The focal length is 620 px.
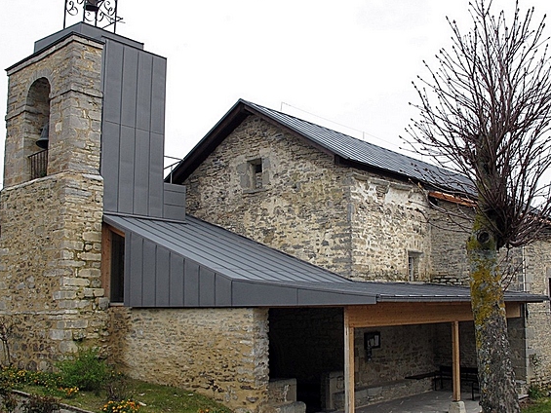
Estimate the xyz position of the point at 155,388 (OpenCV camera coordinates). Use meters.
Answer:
(-2.19, 3.33, 11.31)

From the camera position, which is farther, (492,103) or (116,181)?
(116,181)

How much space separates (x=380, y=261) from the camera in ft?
46.4

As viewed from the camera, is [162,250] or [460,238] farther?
[460,238]

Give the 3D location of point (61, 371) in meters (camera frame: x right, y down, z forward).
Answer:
(-4.14, 3.22, 12.11)

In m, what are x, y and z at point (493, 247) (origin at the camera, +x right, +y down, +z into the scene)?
(2.13, 0.40, 5.91)

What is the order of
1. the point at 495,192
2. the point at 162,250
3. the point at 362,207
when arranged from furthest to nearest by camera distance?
1. the point at 362,207
2. the point at 162,250
3. the point at 495,192

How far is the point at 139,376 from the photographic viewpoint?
1194 centimetres

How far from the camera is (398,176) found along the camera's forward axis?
1508 cm

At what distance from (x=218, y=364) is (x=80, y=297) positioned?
3828 mm

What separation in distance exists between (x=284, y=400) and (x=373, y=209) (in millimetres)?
5285

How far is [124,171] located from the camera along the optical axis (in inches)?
548

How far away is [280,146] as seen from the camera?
49.1 feet

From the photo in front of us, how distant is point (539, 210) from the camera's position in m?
6.05

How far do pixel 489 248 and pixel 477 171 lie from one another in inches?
29.8

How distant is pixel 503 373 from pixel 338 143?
999cm

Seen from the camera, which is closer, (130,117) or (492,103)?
(492,103)

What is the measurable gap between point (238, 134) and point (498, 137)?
34.5 feet

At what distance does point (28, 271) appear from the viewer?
1362cm

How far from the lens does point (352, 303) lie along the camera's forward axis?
9.19 metres

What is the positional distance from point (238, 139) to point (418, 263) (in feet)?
18.3

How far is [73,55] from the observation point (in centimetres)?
1335

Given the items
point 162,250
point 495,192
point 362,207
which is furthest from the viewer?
point 362,207
